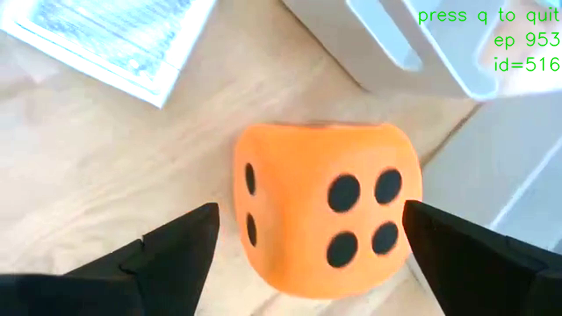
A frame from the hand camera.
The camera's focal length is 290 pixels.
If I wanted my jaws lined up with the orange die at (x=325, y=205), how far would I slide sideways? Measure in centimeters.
right by 0.7 cm

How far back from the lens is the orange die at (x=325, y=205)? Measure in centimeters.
11.4 cm

